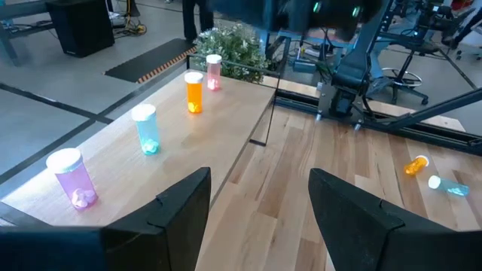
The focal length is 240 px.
Forward gap along the gripper's axis between gripper tips and the pink bottle at pixel (65, 165), in centimetres? Just the number.
9.2
Which way is the pink bottle at pixel (65, 165) from the fingertips, left or right, and how far, in centimetres? Just the number. Count right as positive.
-16.4
